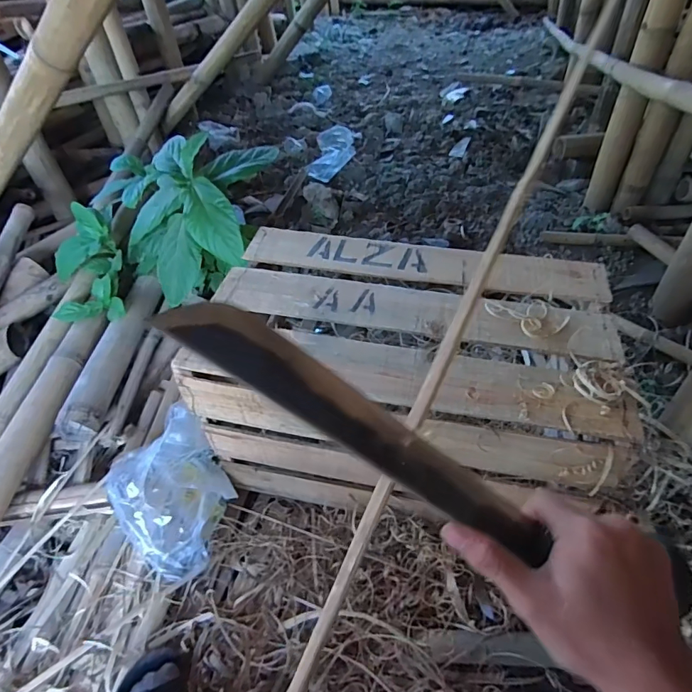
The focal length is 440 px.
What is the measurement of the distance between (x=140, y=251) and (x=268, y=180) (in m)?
0.700

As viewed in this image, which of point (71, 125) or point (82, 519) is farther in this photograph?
point (71, 125)

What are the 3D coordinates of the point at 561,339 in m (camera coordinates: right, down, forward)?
(0.294, -0.009, 0.600)

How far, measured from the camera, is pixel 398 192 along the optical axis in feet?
5.186

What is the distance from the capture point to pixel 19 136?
0.823m

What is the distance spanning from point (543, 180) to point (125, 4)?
1.766 metres

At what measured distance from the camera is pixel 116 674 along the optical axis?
2.065 feet

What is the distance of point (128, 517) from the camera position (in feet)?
2.370

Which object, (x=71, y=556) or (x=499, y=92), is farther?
(x=499, y=92)

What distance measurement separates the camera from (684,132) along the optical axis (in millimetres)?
1252

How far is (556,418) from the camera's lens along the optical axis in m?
0.518

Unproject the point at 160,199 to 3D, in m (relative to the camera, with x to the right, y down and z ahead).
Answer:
(-0.446, -0.353, 1.060)

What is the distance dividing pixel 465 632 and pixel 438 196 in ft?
4.344

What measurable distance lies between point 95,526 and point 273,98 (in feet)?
6.903

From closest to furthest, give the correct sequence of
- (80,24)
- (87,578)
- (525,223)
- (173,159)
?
1. (80,24)
2. (87,578)
3. (173,159)
4. (525,223)

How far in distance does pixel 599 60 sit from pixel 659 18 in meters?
0.165

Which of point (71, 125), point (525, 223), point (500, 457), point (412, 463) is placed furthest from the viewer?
point (71, 125)

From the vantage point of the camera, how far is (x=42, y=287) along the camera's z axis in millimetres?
1106

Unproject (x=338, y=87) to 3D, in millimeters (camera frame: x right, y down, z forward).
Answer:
(-39, -1356, 2304)

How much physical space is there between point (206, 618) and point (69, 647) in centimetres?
21.3

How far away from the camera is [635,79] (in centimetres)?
100.0

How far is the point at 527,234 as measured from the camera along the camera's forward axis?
4.551 feet
